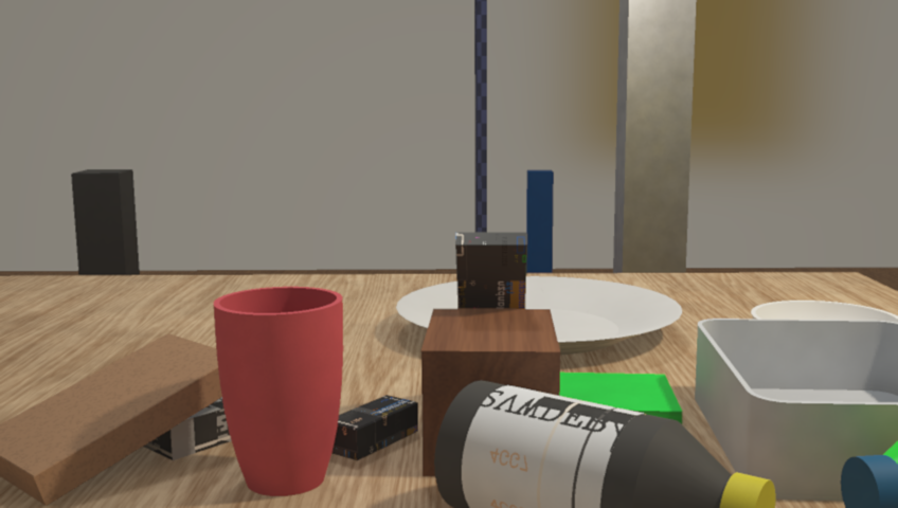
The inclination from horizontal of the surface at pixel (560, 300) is 21 degrees.
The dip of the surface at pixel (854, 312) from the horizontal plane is 72 degrees.
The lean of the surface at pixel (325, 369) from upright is 3 degrees.
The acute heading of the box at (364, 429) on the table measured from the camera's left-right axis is 54 degrees.
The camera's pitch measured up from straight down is 80 degrees.
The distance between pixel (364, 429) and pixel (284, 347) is 9 centimetres.
